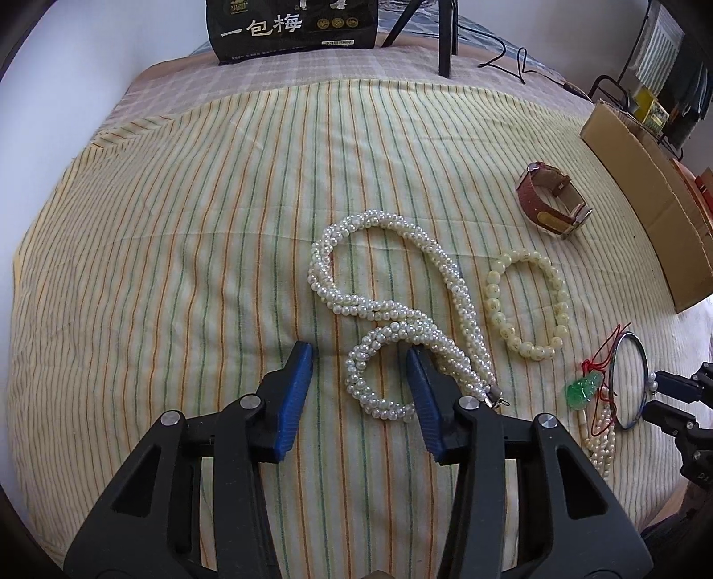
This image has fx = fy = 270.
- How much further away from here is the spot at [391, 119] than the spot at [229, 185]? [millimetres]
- How much farther the spot at [391, 119] is than the spot at [229, 185] from the camera: 38 mm.
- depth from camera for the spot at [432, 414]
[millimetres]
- From the viewpoint of this photo, the spot at [432, 414] is 75 mm away.
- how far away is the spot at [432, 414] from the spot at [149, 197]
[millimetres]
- The straight-line distance between the spot at [149, 197] and the spot at [432, 414] is 204 mm.
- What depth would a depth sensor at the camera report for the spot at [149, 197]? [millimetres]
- The spot at [149, 197] lies at roughly 142 mm from the camera.
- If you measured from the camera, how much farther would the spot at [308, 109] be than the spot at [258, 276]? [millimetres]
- The spot at [308, 109] is more remote from the camera than the spot at [258, 276] by 64 mm.
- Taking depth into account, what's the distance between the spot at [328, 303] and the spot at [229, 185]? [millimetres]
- The vector from the spot at [328, 303] to the spot at [229, 185] has a length of 100 mm.
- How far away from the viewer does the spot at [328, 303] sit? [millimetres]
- The spot at [328, 303] lies at roughly 120 mm from the camera.
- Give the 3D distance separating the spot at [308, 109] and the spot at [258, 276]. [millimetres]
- A string stretched from the spot at [308, 109] to the spot at [258, 276] would measure 151 mm.
